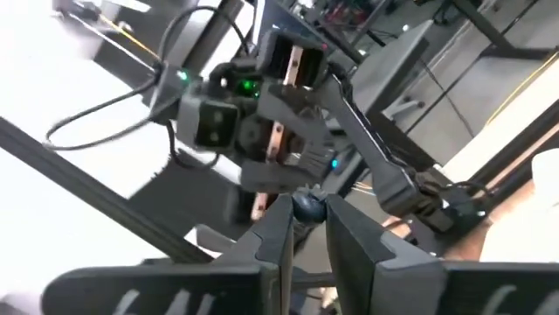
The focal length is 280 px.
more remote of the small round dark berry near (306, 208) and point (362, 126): point (362, 126)
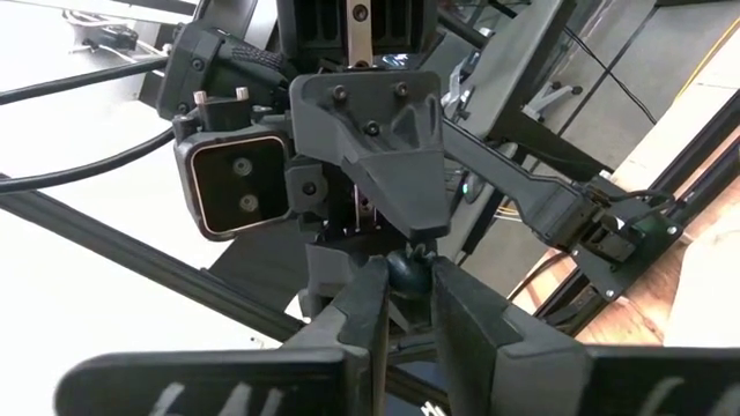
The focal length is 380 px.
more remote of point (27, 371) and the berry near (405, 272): point (27, 371)
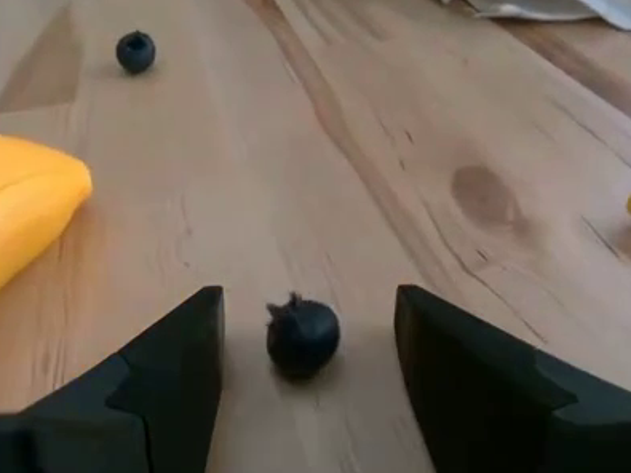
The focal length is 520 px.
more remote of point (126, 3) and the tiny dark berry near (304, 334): point (126, 3)
